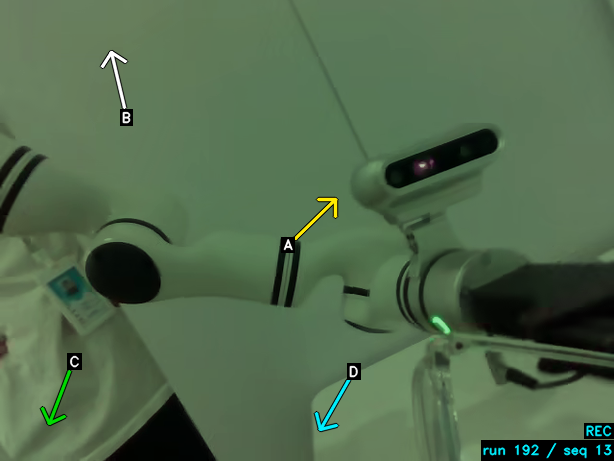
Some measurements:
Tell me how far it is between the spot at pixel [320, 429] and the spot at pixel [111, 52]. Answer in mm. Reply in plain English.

It's about 524 mm.

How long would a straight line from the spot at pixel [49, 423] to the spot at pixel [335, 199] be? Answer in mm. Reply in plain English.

Close to 491 mm.

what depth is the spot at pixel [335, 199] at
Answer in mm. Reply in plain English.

About 772 mm.

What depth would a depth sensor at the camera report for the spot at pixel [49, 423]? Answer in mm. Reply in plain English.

The depth is 790 mm.

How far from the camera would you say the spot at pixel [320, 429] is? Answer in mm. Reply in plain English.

The depth is 728 mm.

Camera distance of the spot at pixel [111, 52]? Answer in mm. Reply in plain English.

Looks like 696 mm.

